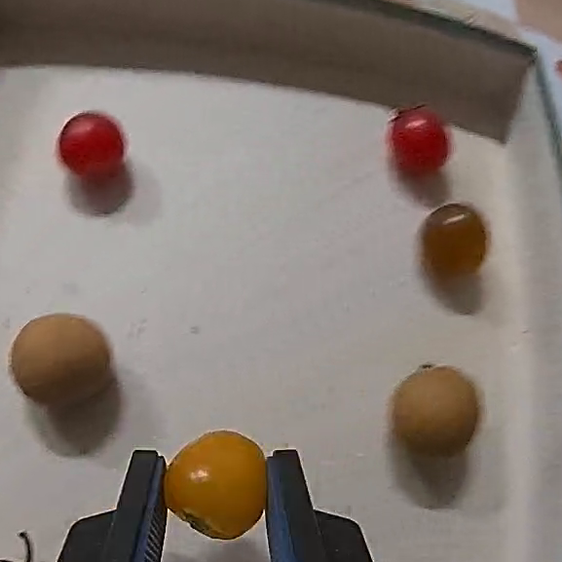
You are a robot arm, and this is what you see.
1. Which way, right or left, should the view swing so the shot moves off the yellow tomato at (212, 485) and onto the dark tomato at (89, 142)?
Left
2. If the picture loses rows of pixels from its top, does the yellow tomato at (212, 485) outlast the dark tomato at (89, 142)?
Yes
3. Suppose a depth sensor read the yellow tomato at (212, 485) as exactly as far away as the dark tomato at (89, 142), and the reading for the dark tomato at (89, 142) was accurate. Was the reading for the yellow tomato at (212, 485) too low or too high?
Too high
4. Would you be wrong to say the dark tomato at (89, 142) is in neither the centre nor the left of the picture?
Yes
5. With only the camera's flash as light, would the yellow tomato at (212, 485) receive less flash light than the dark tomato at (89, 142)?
No
